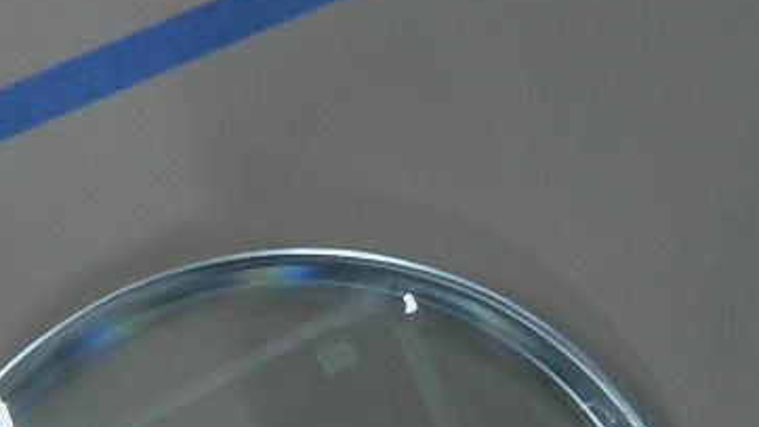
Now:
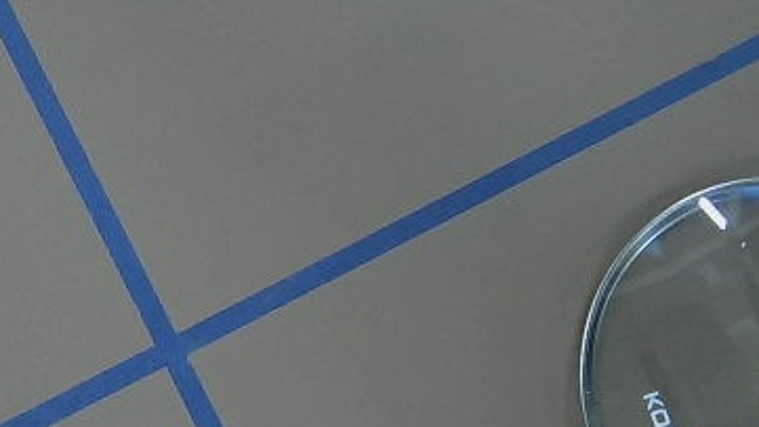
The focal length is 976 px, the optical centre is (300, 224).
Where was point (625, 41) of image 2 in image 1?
out of view
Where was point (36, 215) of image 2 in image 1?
out of view
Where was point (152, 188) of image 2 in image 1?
out of view
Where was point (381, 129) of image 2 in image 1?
out of view
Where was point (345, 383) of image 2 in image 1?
out of view
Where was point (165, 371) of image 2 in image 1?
out of view
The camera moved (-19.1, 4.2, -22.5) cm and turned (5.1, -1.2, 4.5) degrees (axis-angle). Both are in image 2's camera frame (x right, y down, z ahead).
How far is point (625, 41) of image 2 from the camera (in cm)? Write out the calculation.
In image 1: out of view, so can't triangulate
Depth by eye ≈ 43.2 cm
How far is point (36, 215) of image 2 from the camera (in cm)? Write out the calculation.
In image 1: out of view, so can't triangulate
Depth by eye ≈ 41.4 cm
